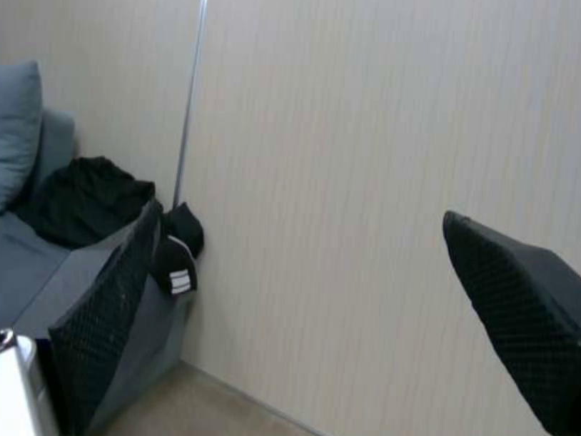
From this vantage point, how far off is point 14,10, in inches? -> 54.2 in
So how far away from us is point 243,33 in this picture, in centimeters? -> 108.0 cm
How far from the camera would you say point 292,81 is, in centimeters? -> 103.4 cm
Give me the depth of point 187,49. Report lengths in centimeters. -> 113.7 cm
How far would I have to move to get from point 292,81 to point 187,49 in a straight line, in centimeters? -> 37.3 cm
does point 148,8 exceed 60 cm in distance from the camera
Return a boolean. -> True
